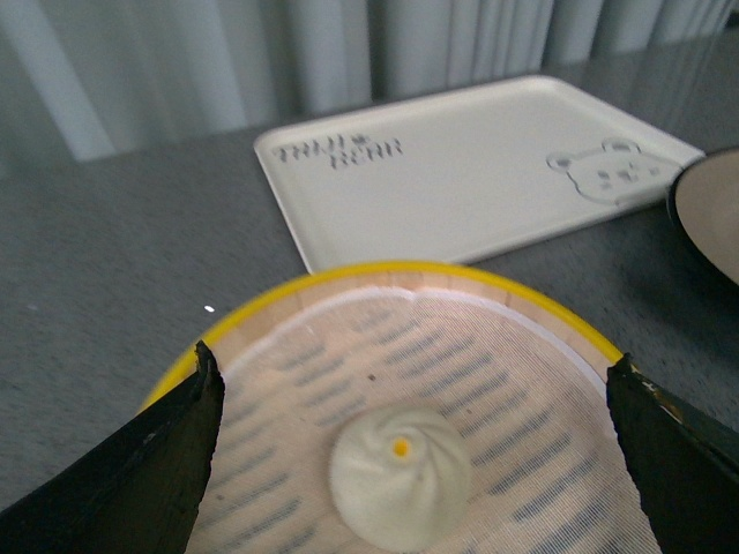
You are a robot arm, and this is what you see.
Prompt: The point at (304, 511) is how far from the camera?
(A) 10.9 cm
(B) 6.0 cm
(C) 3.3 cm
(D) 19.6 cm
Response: D

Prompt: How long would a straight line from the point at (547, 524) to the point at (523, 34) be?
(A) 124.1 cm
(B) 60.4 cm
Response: B

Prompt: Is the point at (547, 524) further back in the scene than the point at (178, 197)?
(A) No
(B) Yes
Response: A

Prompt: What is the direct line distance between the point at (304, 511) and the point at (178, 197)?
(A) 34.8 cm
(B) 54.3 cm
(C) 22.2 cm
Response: A

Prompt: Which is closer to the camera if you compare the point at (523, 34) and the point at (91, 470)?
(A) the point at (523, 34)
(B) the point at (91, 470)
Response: B

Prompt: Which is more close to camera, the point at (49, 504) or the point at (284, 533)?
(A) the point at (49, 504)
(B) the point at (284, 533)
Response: A

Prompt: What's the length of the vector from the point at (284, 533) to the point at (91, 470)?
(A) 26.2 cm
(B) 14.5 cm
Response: B

